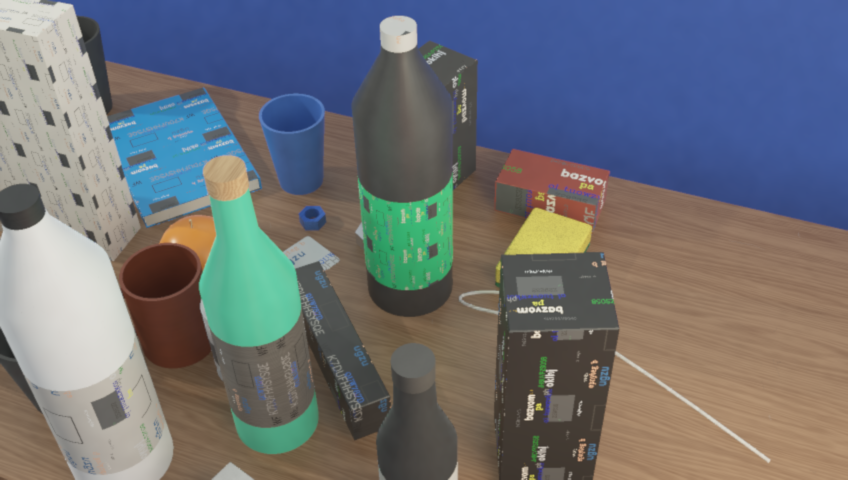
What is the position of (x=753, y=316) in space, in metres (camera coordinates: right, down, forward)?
(0.328, 0.076, 0.991)

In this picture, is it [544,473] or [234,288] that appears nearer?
[234,288]

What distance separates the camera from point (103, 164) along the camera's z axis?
1.008 metres

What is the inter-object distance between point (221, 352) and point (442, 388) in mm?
229

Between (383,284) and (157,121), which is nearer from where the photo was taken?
(383,284)

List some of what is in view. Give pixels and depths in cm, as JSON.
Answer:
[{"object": "bottle", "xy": [77, 345], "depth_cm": 72.2}]

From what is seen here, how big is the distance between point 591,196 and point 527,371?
1.180 feet

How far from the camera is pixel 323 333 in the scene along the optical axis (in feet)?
3.043

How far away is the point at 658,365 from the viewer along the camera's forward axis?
37.41 inches

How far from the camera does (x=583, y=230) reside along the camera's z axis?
1.043 meters

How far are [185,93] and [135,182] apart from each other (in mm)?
172

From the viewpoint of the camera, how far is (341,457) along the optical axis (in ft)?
2.902

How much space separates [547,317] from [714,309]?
1.128 ft

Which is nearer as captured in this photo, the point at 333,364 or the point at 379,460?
the point at 379,460

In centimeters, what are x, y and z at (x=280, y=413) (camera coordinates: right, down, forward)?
(-12.3, 14.8, 85.0)

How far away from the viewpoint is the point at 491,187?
1.139 meters

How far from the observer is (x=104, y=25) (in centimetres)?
157.3

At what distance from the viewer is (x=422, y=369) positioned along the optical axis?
2.170 feet
